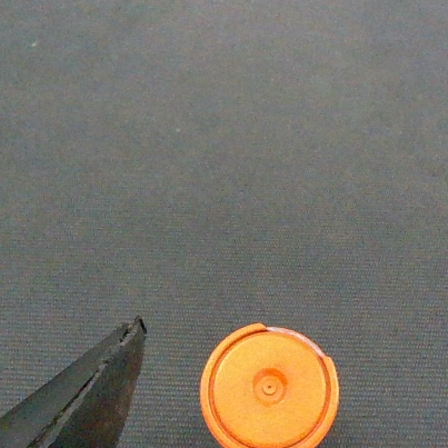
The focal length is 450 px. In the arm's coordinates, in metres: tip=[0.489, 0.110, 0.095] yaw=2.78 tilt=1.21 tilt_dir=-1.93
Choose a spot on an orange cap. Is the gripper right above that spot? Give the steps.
Orange cap: pixel (270, 402)
Spot straight below the gripper: (302, 410)
Error right in the image ≈ -0.010 m
Error up in the image ≈ 0.003 m
Image right, in the arm's axes = (cos(yaw), sin(yaw)) = (cos(2.78), sin(2.78)) = (-0.935, 0.354)
Image up, in the arm's axes = (-sin(yaw), cos(yaw)) = (-0.354, -0.935)
Move = error right × image right + error up × image up = -0.010 × (-0.935, 0.354) + 0.003 × (-0.354, -0.935) = (0.008, -0.006) m
New position = tip + move = (0.489, 0.110) + (0.008, -0.006) = (0.497, 0.104) m
Length of the move = √(0.008² + (-0.006)²) = 0.010 m
Lined up (within 0.02 m)? 0.010 < 0.02, so yes
